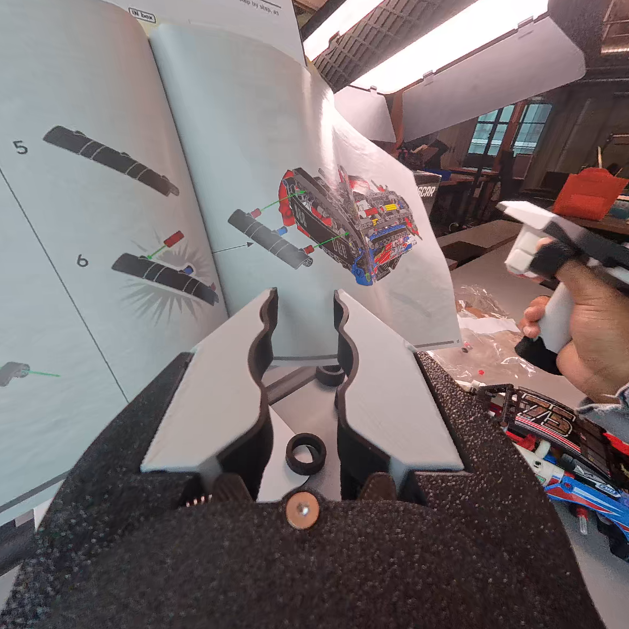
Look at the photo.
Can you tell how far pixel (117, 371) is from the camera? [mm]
135 millimetres.
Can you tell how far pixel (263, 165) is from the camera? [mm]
174 millimetres.
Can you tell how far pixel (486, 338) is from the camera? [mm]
500 millimetres.
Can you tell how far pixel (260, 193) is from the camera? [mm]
172 millimetres.
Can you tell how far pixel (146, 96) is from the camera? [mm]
152 millimetres.
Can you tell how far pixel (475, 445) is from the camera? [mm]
66 millimetres.
